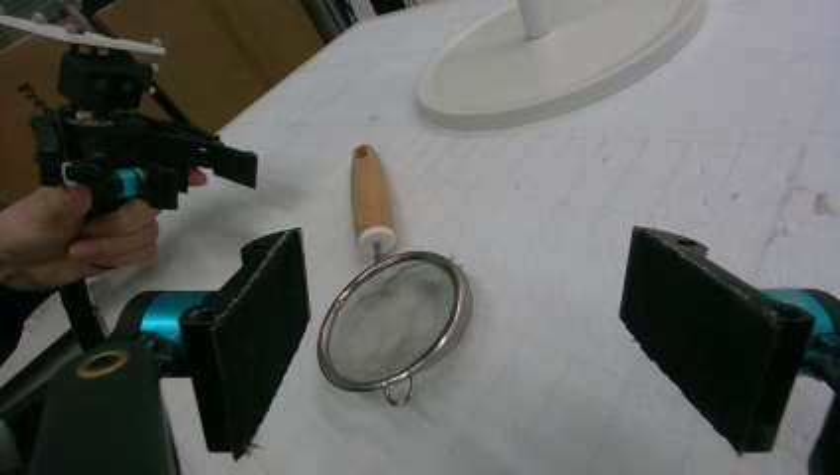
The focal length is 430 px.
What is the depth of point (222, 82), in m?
1.797
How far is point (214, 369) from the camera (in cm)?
6.5
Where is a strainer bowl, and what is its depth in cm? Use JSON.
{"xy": [397, 317], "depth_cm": 19.6}
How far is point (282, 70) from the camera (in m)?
1.933
